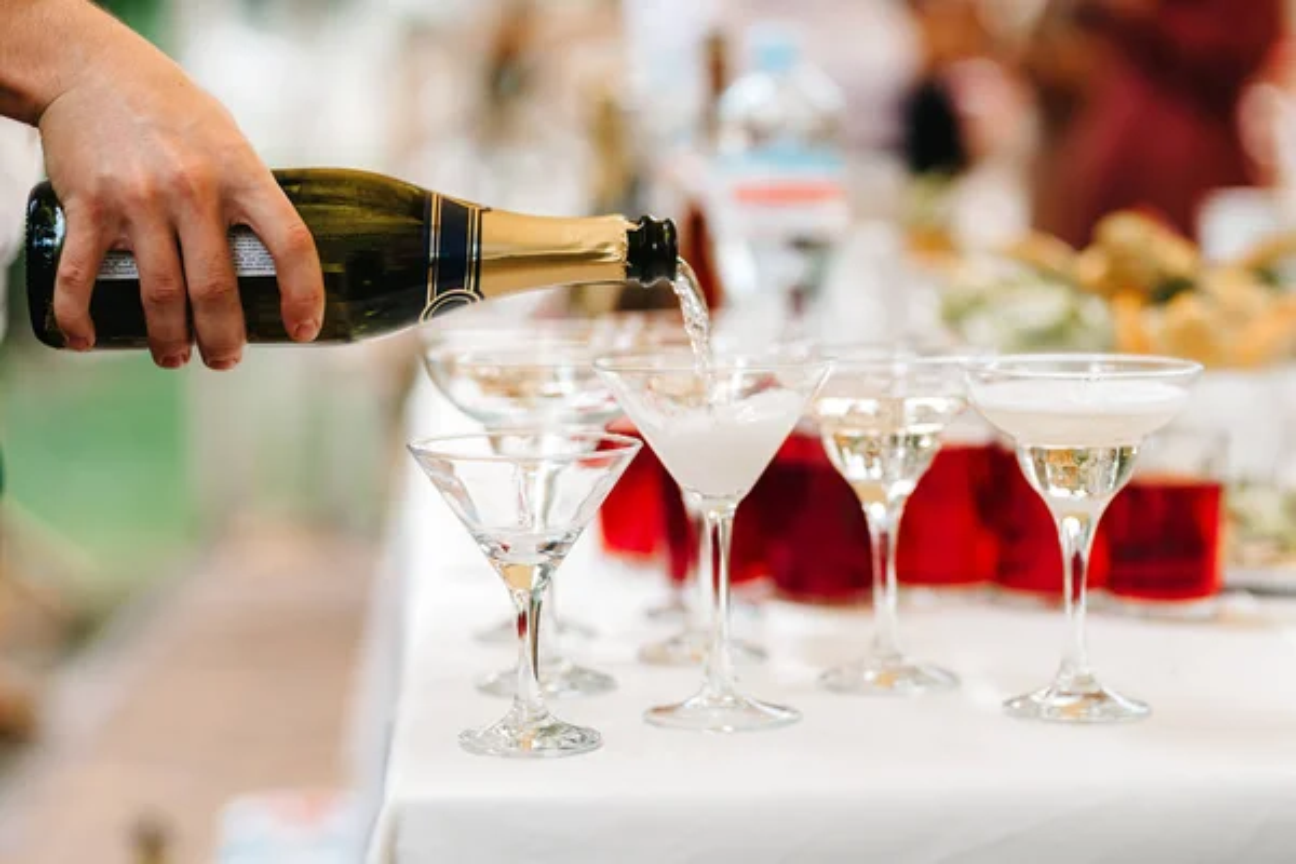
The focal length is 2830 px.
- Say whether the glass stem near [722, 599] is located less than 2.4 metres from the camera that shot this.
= yep
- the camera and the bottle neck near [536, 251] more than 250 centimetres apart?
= nope
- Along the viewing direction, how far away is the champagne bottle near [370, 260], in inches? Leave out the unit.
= 54.0
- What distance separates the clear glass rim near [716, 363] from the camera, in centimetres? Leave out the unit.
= 129.7
